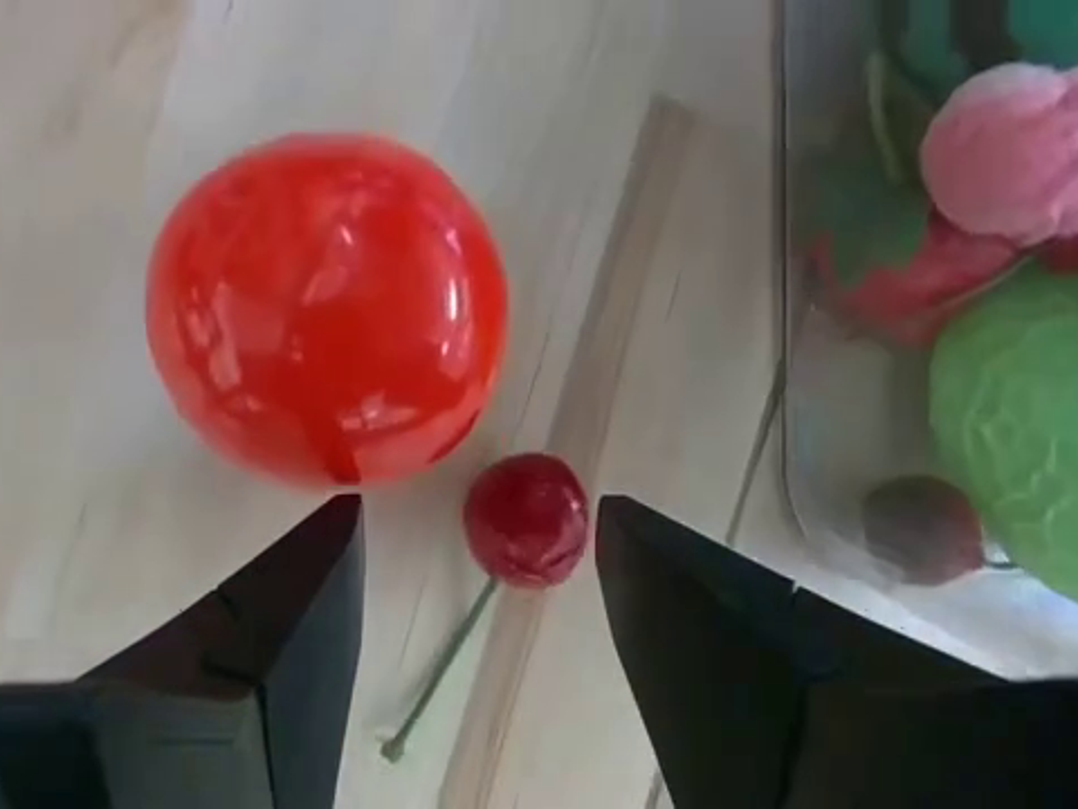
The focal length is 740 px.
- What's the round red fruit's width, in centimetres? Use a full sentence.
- The real width of the round red fruit is roughly 5.1 cm.
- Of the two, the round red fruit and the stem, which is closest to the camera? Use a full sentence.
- Of the round red fruit and the stem, the shallower in depth is the round red fruit.
